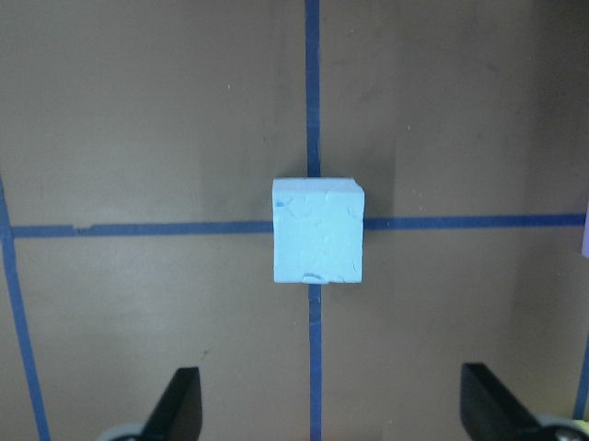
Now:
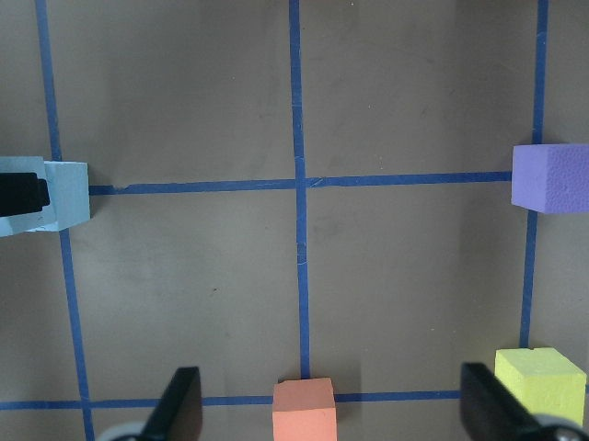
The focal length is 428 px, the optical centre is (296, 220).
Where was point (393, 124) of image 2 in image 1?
[439, 152]
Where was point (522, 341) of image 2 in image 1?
[576, 411]
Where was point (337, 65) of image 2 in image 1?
[368, 73]
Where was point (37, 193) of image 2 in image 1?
moved
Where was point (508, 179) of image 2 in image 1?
[580, 223]
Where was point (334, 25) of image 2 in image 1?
[366, 17]
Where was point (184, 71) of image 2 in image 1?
[162, 77]
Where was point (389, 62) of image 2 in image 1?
[439, 70]
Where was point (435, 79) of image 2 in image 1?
[498, 93]
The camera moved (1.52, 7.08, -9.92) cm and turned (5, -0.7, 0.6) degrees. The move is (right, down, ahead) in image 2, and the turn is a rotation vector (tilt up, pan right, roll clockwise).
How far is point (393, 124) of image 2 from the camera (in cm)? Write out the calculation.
Same point in image 1: (439, 152)
Lens distortion: small
With the camera's turn undone = (439, 152) rotated by (-5, 0.7, -0.6) degrees = (443, 188)
Shift in y = 188 - 124 = 64 px
Pixels from centre = 188 - 220 = -32 px
Depth = (focal length * move down - pixels from centre * move ahead) / shift = (428 * 7.08 - (-32) * (-9.92)) / 64 = (3030.24 - 317.44) / 64 = 2712.8 / 64 = 42.4 cm
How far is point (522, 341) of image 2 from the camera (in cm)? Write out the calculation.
Same point in image 1: (576, 411)
Lens distortion: small
With the camera's turn undone = (576, 411) rotated by (-5, 0.7, -0.6) degrees = (599, 456)
Shift in y = 456 - 341 = 115 px
Pixels from centre = 456 - 220 = 236 px
Depth = (focal length * move down - pixels from centre * move ahead) / shift = (428 * 7.08 - 236 * (-9.92)) / 115 = (3030.24 - (-2341.12)) / 115 = 5371.36 / 115 = 46.7 cm
